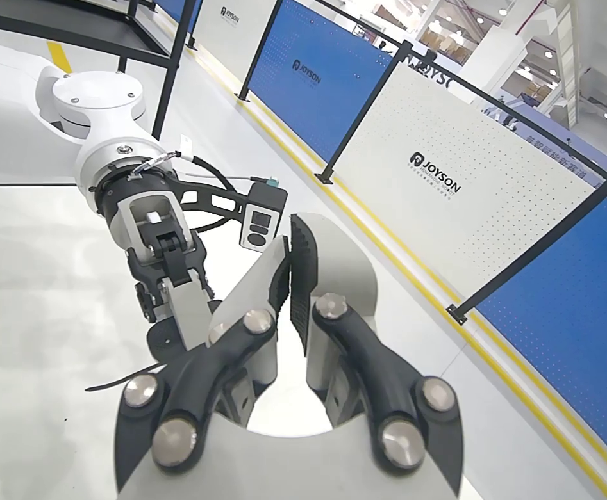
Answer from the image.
Depth-wise, the spot at x=595, y=91 or the spot at x=500, y=201: which comes first? the spot at x=500, y=201
Please tell me whether the spot at x=527, y=217 or the spot at x=383, y=410 is farther from the camera. the spot at x=527, y=217
How much distance separates the camera from the spot at x=298, y=118? around 2.07 m
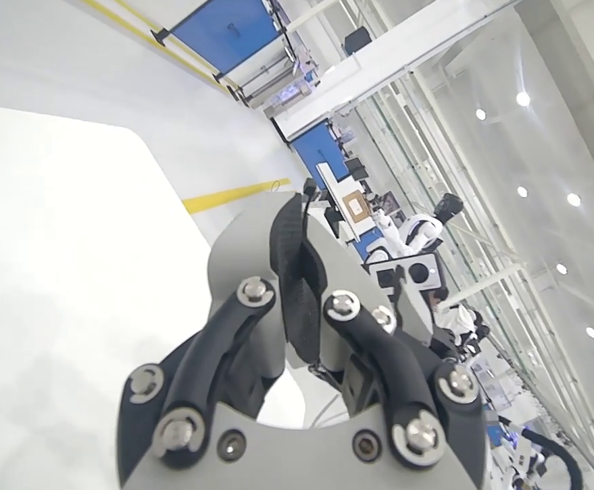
Depth-wise, the spot at x=229, y=128 or the spot at x=286, y=397: which comes first? the spot at x=286, y=397
Please tell me whether the spot at x=392, y=246 or the spot at x=581, y=82 is farther from the camera. the spot at x=581, y=82
How much distance separates the camera from the spot at x=138, y=187? around 0.49 m
